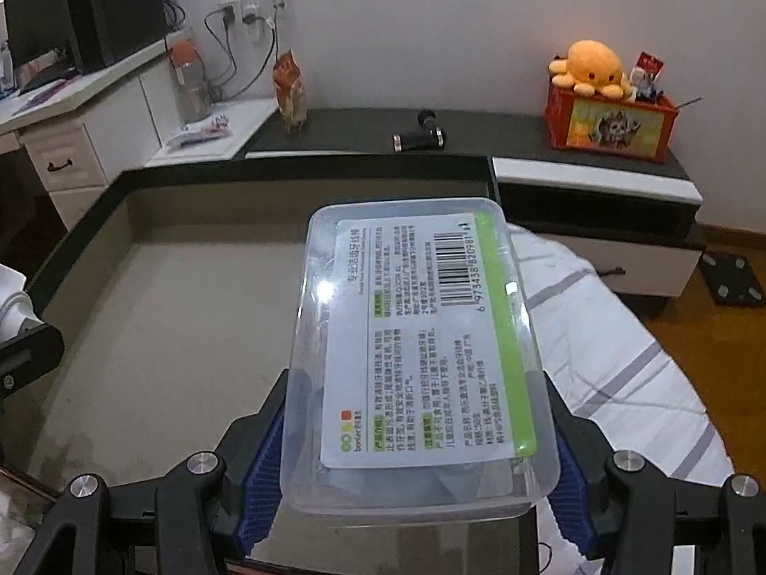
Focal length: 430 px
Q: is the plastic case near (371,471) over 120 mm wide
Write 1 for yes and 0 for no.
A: 0
